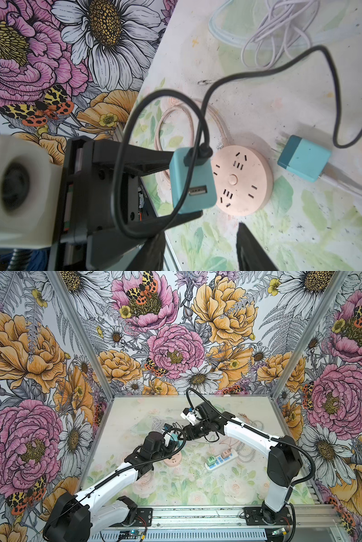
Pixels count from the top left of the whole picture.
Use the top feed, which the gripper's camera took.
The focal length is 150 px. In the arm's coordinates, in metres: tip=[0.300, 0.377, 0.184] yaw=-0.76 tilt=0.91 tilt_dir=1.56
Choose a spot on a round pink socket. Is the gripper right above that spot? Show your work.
Round pink socket: pixel (241, 182)
Spot straight below the gripper: (276, 195)
Error right in the picture ~ -0.039 m
Error up in the picture ~ 0.018 m
Picture right, in the arm's axes = (cos(yaw), sin(yaw)) = (cos(-0.76), sin(-0.76)) = (0.725, -0.689)
Picture up, in the arm's axes = (-sin(yaw), cos(yaw)) = (0.689, 0.725)
Move = error right * picture right + error up * picture up = -0.039 * (0.725, -0.689) + 0.018 * (0.689, 0.725) = (-0.016, 0.040) m
Target = tip + move = (0.300, 0.377) + (-0.016, 0.040) = (0.284, 0.417) m
Distance to move = sqrt((-0.016)**2 + 0.040**2) = 0.043 m
Lined up (within 0.02 m)? 0.043 >= 0.02, so no
